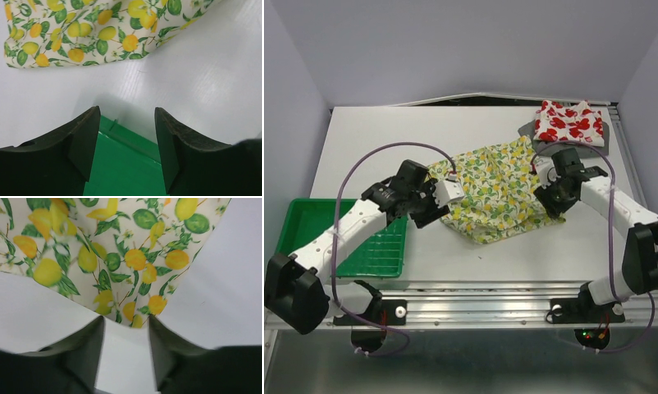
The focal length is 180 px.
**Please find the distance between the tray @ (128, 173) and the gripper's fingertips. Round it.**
21 cm.

